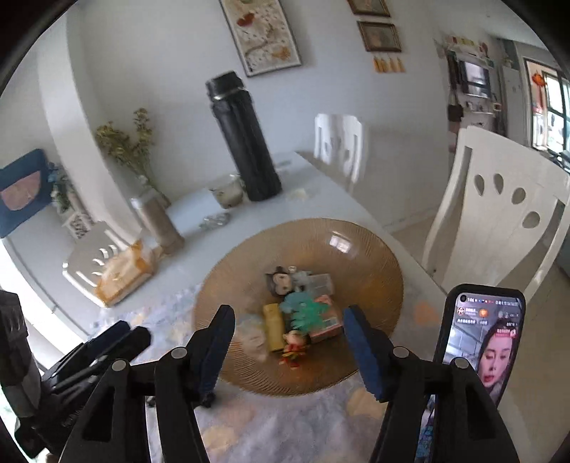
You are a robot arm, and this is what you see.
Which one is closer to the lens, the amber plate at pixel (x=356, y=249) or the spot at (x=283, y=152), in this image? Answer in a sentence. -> The amber plate at pixel (x=356, y=249) is closer.
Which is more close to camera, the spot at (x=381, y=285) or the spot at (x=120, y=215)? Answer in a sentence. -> That would be the spot at (x=381, y=285).
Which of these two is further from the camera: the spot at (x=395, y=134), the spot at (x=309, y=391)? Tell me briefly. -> the spot at (x=395, y=134)
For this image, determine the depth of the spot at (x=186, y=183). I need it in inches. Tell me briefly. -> Roughly 37.5 in from the viewpoint.
